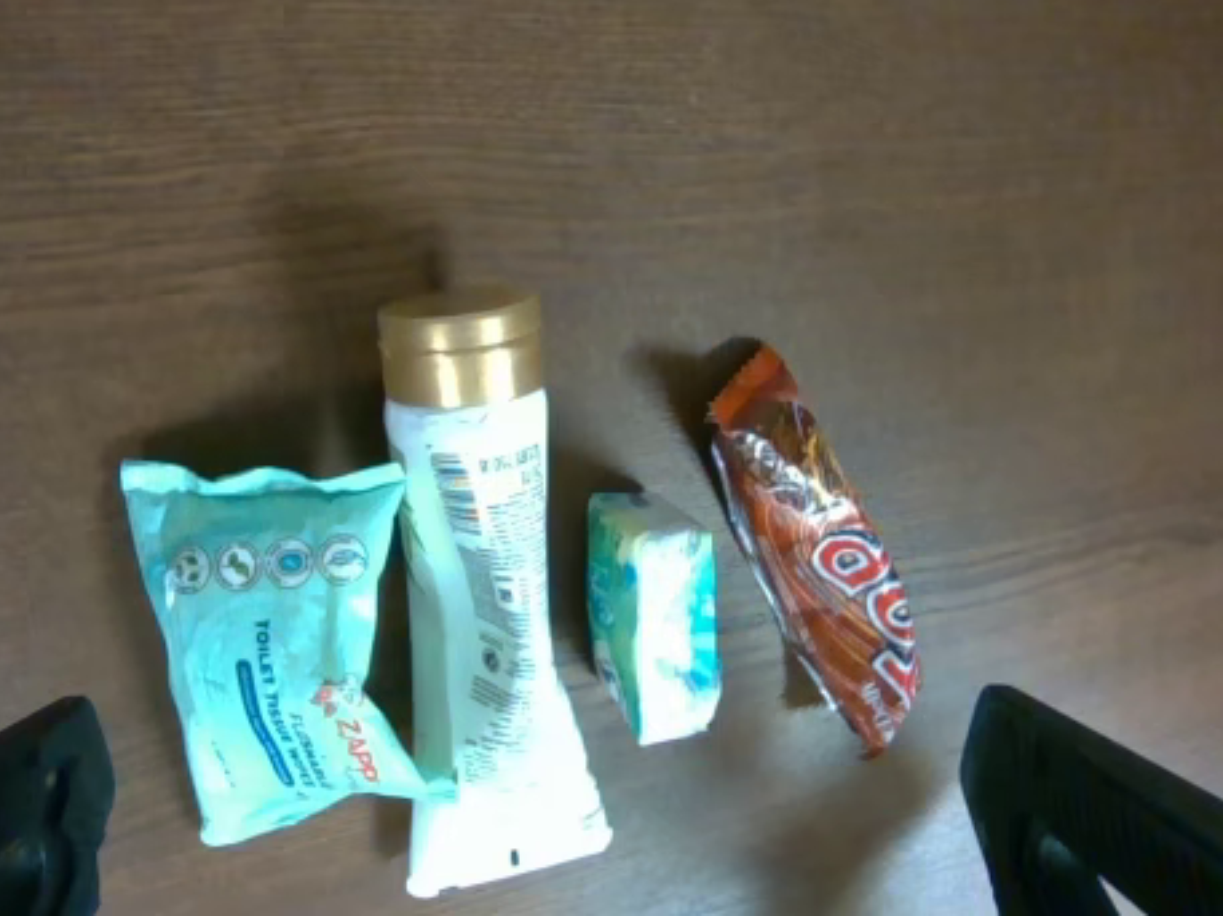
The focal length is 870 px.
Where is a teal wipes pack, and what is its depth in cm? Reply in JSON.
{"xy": [263, 542], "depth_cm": 25.2}
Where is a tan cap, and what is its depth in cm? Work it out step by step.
Pixel: (461, 336)
Opposite edges: (384, 355), (538, 338)
Size in pixels = sqrt((538 - 384)^2 + (355 - 338)^2) = 155 px
True size: about 4.5 cm
Depth = focal length * true size / size in pixels = 870 * 4.5 / 155 = 25.3 cm
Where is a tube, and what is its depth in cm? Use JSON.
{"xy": [520, 823], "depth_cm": 30.5}
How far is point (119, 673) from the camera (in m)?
0.277
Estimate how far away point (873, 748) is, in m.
0.347
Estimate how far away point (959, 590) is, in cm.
38.6
